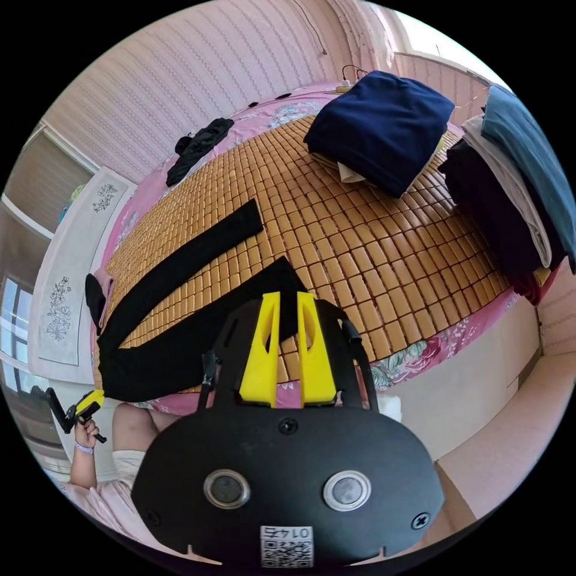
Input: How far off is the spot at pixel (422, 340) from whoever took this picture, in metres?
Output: 0.172 m.
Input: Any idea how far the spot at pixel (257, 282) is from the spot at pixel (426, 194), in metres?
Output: 0.351 m.
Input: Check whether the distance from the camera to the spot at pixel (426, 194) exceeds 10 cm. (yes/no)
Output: Yes.
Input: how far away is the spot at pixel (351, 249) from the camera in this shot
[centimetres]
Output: 23.3 cm.
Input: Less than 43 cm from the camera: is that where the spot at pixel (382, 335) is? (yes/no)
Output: Yes.
